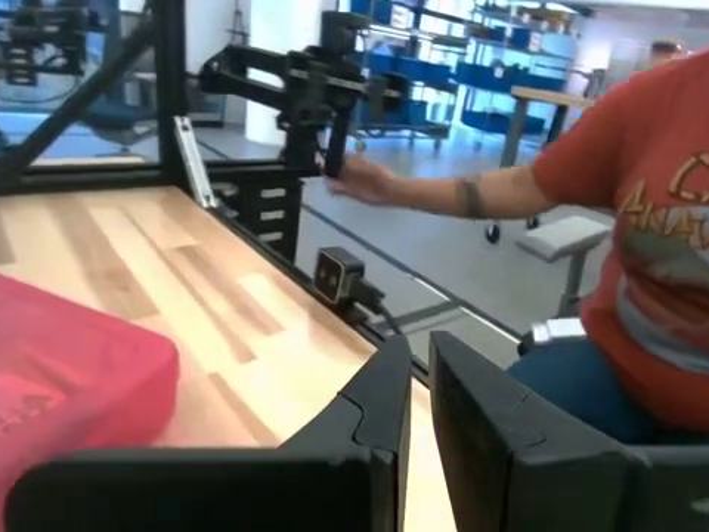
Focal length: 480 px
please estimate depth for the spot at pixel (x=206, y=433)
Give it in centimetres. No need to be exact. ~32 cm
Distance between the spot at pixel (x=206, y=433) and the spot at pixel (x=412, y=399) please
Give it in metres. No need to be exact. ~0.15 m
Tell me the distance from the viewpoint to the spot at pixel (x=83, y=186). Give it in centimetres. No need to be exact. ~70 cm
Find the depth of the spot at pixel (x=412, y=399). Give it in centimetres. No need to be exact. ~37 cm
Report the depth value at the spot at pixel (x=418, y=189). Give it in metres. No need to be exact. ~0.68 m
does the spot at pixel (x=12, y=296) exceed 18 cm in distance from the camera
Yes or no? yes
